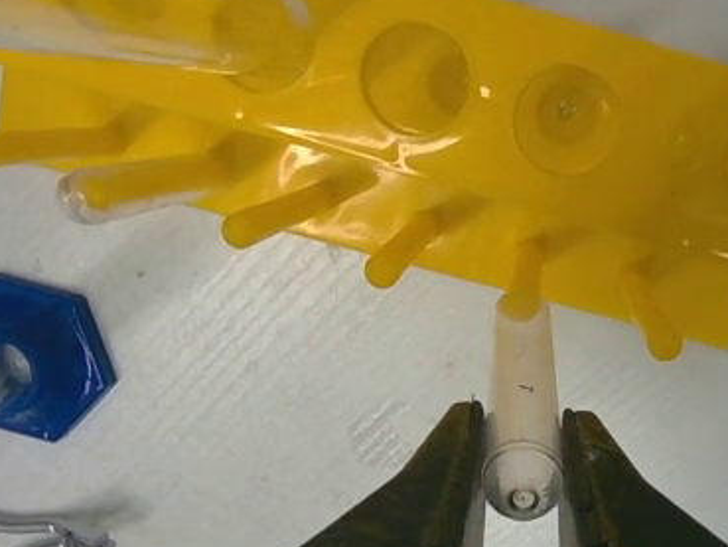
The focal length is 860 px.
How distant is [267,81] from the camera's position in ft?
0.599

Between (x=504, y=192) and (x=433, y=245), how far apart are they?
0.274ft

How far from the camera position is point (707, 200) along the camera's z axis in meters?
0.169

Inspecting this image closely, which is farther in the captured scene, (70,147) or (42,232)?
(42,232)

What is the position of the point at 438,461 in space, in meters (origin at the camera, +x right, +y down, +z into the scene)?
(0.010, 0.024, 0.111)

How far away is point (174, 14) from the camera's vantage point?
0.142 m

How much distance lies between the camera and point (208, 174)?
257mm

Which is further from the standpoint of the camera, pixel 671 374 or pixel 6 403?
pixel 6 403

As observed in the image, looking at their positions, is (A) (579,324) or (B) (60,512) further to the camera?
(B) (60,512)

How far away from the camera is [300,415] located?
0.295 metres

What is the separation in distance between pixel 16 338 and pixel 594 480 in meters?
0.240

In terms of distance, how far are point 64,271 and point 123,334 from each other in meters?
0.027

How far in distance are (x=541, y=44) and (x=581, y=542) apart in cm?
11.7

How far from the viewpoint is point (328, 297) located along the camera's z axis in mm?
284

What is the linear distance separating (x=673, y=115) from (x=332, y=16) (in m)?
0.072

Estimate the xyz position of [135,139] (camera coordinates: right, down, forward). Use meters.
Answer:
(-0.066, -0.039, 0.275)

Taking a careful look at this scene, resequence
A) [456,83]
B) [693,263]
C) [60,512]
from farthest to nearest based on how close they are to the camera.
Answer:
[60,512] → [693,263] → [456,83]

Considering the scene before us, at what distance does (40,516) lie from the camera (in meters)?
0.323

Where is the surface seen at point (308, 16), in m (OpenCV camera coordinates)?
(-0.010, -0.052, 0.181)

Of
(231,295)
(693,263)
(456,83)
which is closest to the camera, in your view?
(456,83)

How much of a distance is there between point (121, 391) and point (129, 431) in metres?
0.014

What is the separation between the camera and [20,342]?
0.298 metres

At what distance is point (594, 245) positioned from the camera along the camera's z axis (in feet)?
0.814
